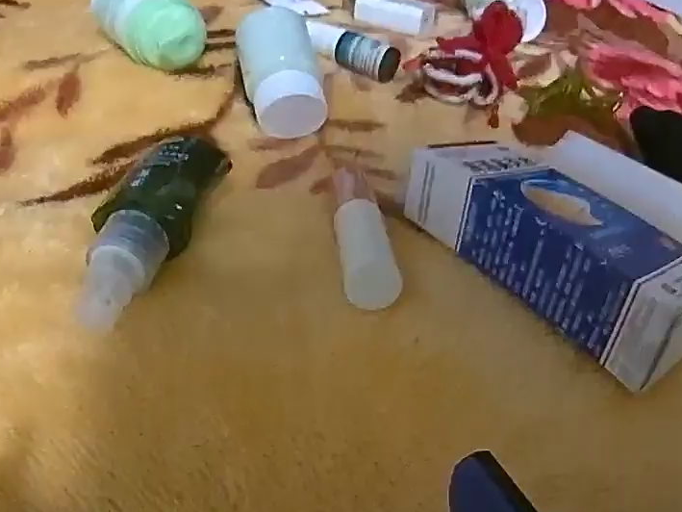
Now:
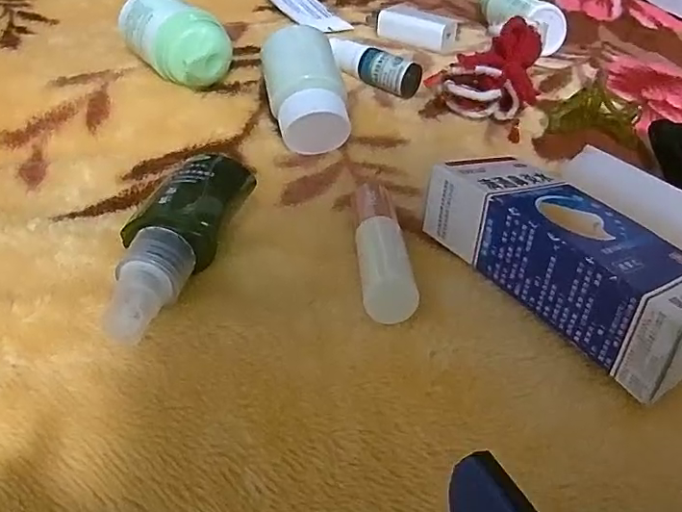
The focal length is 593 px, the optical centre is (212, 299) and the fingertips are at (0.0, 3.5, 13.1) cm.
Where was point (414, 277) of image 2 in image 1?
[396, 261]
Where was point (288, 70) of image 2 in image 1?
[263, 53]
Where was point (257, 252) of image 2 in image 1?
[232, 237]
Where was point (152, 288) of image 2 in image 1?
[124, 274]
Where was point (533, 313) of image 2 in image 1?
[518, 299]
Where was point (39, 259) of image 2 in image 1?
[8, 245]
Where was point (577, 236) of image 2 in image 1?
[564, 220]
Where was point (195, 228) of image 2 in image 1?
[169, 212]
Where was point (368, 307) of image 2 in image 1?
[349, 293]
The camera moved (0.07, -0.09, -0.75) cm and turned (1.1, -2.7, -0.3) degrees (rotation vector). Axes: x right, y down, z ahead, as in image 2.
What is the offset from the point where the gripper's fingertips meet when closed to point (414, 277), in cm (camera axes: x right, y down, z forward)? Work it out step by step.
Same point in image 1: (396, 261)
Lens distortion: too large to triangulate
Estimated depth: about 20.4 cm
Right of the camera: about 7.2 cm
Down from the camera: about -0.8 cm
Offset = (right, down, depth) - fingertips = (7.2, -0.8, 20.4) - (0.0, 3.5, 13.1) = (7.2, -4.3, 7.3) cm
If I closed now, would that point be between the fingertips? no
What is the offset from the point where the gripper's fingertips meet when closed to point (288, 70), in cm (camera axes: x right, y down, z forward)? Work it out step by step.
Same point in image 1: (263, 53)
Lens distortion: too large to triangulate
Estimated depth: about 29.6 cm
Right of the camera: about 4.0 cm
Down from the camera: about -12.1 cm
Offset = (right, down, depth) - fingertips = (4.0, -12.1, 29.6) - (0.0, 3.5, 13.1) = (4.0, -15.6, 16.5) cm
If I closed now, would that point be between the fingertips? no
